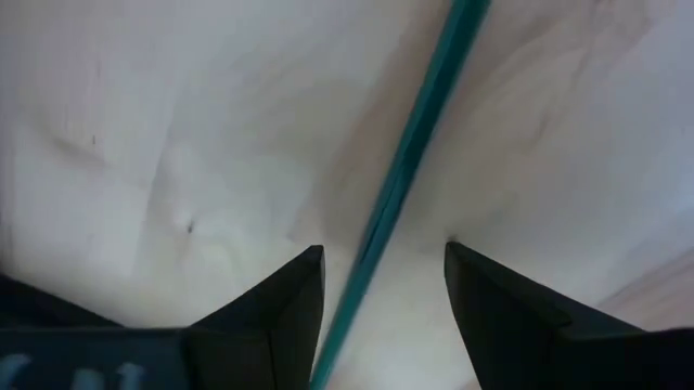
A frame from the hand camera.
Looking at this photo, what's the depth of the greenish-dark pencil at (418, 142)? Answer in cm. 9.6 cm
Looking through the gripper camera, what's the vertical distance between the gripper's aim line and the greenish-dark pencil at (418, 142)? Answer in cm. up: 3.7 cm
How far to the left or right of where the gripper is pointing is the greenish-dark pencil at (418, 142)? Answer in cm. right: 0.8 cm
